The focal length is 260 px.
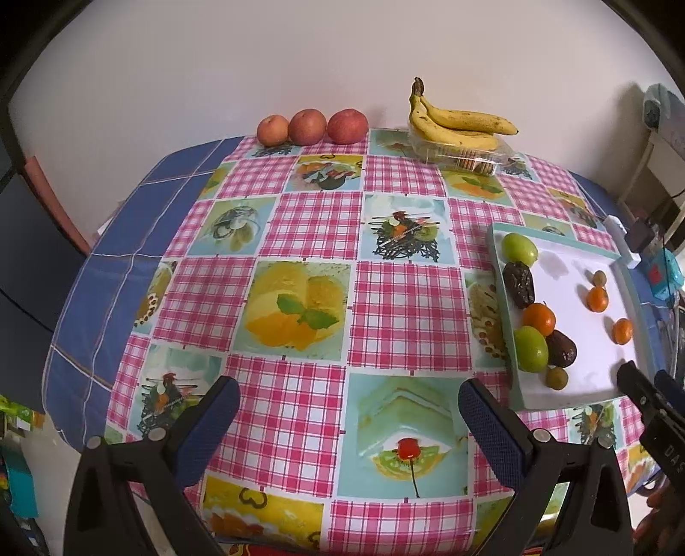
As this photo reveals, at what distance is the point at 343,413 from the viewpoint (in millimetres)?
217

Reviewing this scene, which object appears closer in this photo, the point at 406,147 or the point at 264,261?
the point at 264,261

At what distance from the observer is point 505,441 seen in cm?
6.5

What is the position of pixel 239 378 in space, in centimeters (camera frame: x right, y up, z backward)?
(-10.5, -7.7, -23.6)

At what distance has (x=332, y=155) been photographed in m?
0.421

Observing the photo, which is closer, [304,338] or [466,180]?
[304,338]

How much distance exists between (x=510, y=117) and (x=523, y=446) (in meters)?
0.623

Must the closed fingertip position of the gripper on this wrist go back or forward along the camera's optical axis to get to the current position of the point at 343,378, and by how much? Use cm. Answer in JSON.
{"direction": "forward", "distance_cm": 10.3}

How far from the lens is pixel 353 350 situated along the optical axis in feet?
0.812

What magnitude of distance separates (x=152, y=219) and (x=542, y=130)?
842 mm

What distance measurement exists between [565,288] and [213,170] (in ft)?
2.096

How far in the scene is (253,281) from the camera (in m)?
0.292

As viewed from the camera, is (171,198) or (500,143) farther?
(171,198)

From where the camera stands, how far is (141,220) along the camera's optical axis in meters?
0.383

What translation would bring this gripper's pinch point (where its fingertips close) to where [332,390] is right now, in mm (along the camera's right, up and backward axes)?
(-13, -46, -97)

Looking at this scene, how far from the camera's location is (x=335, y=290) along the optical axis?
0.282 metres

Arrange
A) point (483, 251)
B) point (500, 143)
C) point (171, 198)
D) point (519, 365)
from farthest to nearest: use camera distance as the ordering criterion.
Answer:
point (171, 198), point (500, 143), point (483, 251), point (519, 365)

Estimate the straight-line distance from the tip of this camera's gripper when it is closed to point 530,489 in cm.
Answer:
10.2

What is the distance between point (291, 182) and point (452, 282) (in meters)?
0.282

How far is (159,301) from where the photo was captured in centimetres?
28.6

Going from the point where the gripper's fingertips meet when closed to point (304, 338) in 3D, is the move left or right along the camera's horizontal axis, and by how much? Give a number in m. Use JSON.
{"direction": "left", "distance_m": 0.041}

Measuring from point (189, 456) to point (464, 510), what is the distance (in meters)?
0.224

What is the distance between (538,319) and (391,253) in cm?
18.3

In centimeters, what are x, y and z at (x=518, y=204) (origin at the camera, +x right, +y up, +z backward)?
(27.4, 15.4, -33.5)

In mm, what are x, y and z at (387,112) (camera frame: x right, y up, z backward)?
(87, 399, -448)

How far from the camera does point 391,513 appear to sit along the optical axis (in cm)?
16.3

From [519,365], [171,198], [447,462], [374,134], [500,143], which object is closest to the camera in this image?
[447,462]
